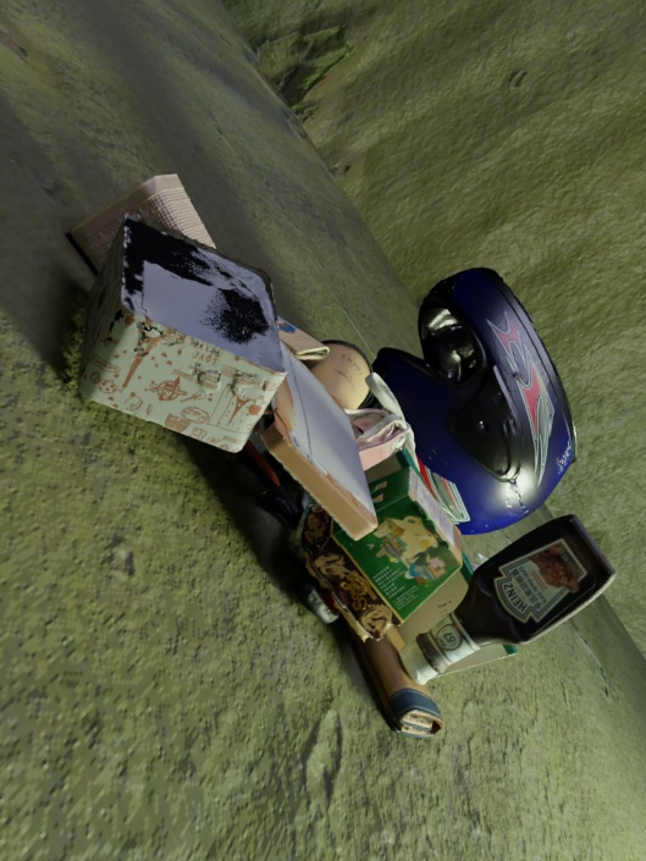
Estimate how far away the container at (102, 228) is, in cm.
96.1
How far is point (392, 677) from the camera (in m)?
0.980
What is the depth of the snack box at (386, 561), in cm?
95.1
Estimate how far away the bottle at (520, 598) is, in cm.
96.4
